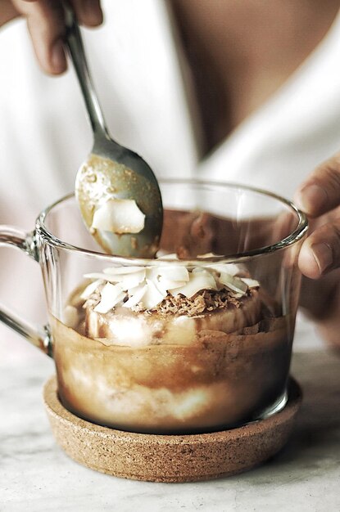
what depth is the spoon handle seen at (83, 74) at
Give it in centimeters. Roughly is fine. 45 centimeters.
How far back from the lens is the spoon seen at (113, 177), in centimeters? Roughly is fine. 42 centimeters.
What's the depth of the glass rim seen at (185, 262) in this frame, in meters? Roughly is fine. 0.36 meters.
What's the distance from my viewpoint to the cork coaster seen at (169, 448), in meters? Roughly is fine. 0.38 meters.
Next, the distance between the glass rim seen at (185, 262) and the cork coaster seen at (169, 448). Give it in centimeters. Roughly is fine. 7 centimeters.
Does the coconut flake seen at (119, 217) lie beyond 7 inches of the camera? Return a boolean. True
